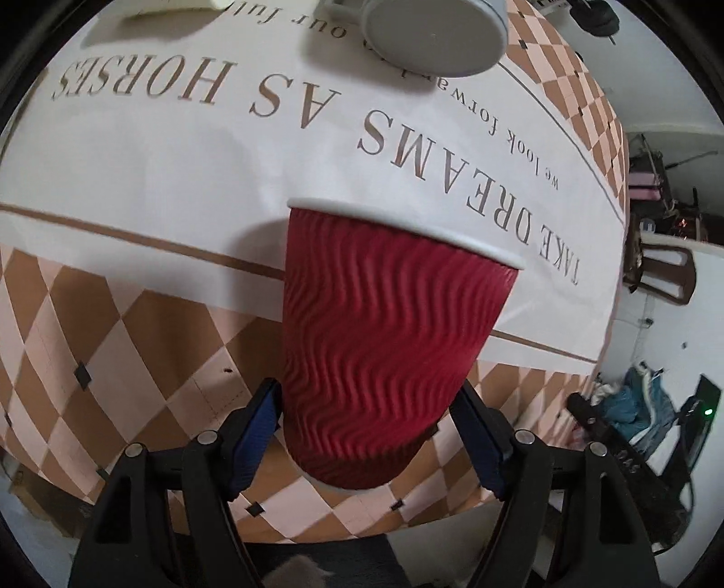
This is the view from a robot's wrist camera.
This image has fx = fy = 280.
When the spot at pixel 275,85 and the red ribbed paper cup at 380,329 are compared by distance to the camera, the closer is the red ribbed paper cup at 380,329.
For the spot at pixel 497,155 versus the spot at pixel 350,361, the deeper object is the spot at pixel 497,155.
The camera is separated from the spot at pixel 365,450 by 90 millimetres.
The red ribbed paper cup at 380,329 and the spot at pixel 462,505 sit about 322 millimetres from each other.
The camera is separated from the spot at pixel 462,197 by 165 millimetres.
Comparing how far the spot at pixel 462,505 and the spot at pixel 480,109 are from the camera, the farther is the spot at pixel 462,505.
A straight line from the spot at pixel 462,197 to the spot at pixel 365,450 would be 158 millimetres long.
